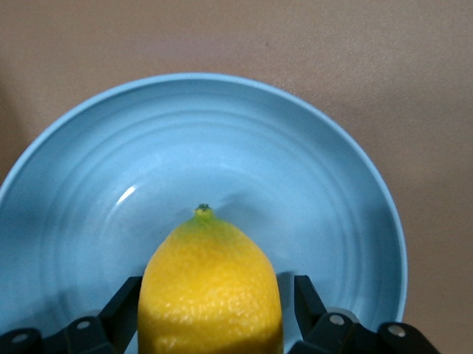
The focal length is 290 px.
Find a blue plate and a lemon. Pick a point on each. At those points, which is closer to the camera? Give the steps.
Blue plate: pixel (157, 147), depth ≈ 13.9 cm
Lemon: pixel (209, 293), depth ≈ 9.7 cm
Comparison: 9.7 < 13.9
Closer to the camera: lemon
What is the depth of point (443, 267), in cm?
16.4
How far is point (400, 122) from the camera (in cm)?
15.3
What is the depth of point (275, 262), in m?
0.150
